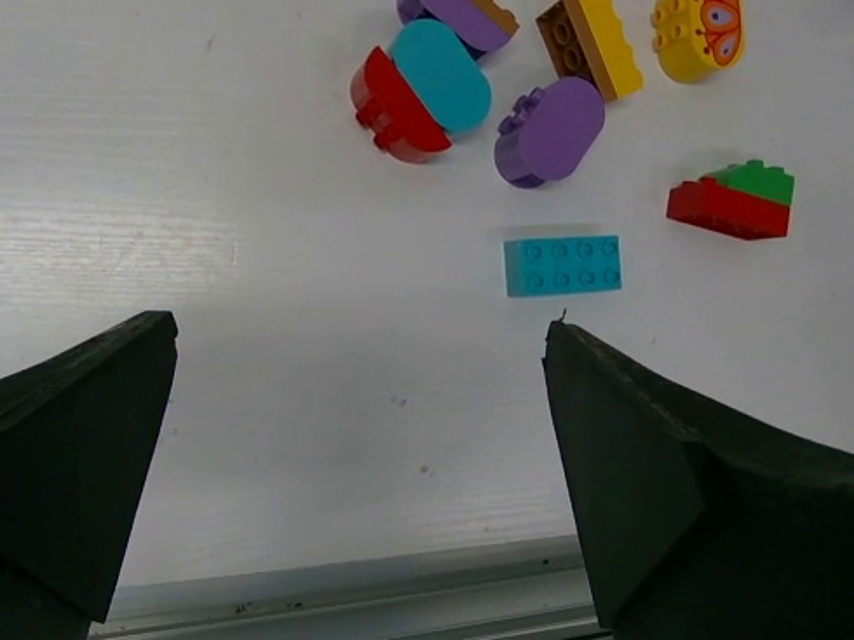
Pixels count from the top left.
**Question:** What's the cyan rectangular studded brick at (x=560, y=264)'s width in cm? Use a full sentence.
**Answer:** The width across the cyan rectangular studded brick at (x=560, y=264) works out to 3.1 centimetres.

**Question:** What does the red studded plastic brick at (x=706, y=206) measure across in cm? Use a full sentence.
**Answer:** The width across the red studded plastic brick at (x=706, y=206) works out to 2.6 centimetres.

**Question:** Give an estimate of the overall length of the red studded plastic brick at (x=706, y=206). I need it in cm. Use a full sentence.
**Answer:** The object referred to as the red studded plastic brick at (x=706, y=206) is roughly 7.2 centimetres long.

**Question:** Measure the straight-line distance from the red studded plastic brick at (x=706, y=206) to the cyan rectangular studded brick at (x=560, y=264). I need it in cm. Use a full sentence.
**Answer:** distance from the red studded plastic brick at (x=706, y=206) to the cyan rectangular studded brick at (x=560, y=264) is roughly 9.7 centimetres

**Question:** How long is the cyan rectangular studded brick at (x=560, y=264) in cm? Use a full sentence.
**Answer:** Lengthwise, the cyan rectangular studded brick at (x=560, y=264) comes in at around 6.6 centimetres.

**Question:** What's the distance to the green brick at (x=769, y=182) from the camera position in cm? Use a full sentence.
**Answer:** Seen from the camera, the green brick at (x=769, y=182) lies at a depth of 40.7 centimetres.

